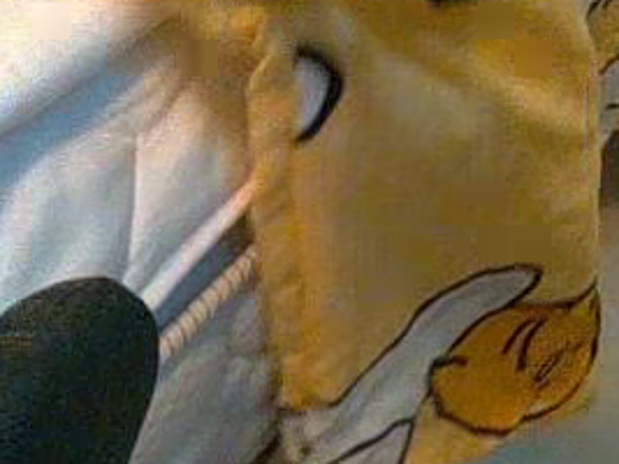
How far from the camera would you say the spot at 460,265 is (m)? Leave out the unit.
0.468
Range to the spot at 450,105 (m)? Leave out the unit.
0.382
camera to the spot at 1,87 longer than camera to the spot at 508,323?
no
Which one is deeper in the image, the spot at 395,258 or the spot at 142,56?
spot at 395,258
